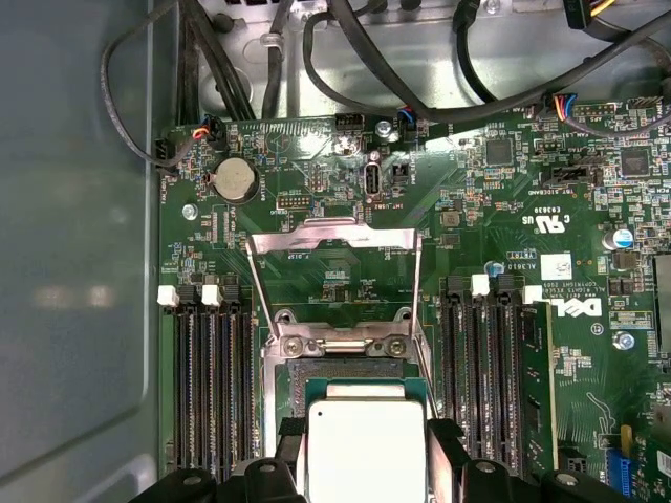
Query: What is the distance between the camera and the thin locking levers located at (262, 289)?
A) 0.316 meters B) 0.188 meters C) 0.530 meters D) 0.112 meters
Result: B
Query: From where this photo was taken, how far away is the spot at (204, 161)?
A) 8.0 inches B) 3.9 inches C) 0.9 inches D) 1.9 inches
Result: A
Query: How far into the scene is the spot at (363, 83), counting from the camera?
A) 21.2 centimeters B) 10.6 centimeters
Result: A
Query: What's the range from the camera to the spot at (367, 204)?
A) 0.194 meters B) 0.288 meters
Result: A
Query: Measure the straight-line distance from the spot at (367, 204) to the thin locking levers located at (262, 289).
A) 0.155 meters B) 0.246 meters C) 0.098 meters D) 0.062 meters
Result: D
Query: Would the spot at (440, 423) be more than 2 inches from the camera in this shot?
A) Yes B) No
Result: A
